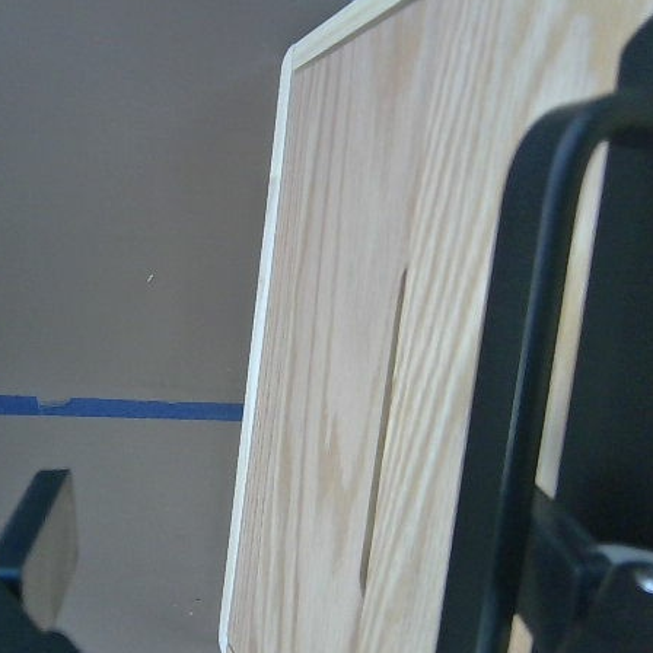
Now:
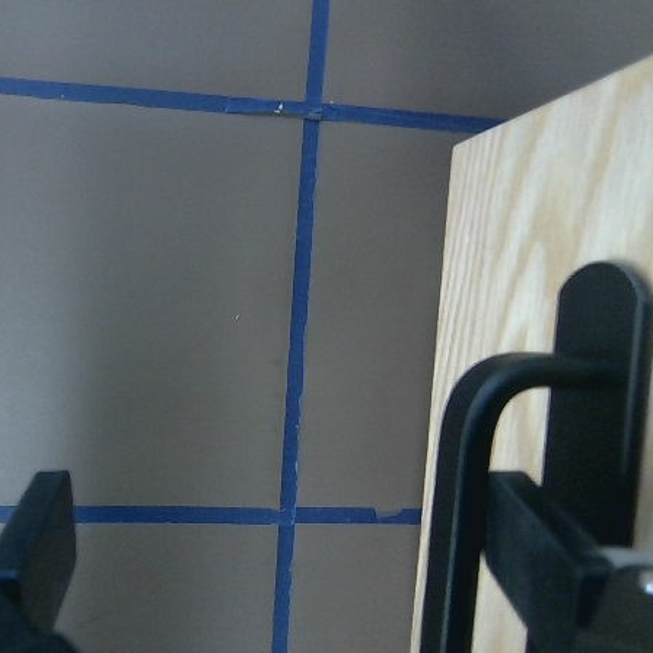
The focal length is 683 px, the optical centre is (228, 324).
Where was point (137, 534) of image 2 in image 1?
out of view
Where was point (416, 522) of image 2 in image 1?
[86, 415]
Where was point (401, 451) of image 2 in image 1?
[70, 330]
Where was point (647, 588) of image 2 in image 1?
on the gripper
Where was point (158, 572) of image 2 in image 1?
out of view
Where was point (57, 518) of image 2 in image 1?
on the gripper
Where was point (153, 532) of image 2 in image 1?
out of view
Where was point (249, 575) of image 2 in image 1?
out of view
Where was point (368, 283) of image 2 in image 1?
[30, 122]
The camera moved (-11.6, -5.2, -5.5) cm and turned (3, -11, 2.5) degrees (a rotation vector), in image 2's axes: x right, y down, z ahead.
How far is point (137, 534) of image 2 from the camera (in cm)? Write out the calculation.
Match in image 1: out of view, so can't triangulate
Depth ≈ 39.6 cm
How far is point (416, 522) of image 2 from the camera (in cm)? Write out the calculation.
Match in image 1: (86, 415)
Lens distortion: small
Without the rotation = (86, 415) rotated by (-3, 11, -2.5) degrees = (223, 453)
Parallax in x = 223 - 416 = -193 px
Pixels from centre = 223 - 228 = -5 px
Depth = (focal length * move right - pixels from centre * move ahead) / parallax = (683 * (-11.6) - (-5) * (-5.5)) / (-193) = (-7922.8 - 27.5) / (-193) = -7950.3 / (-193) = 41.2 cm
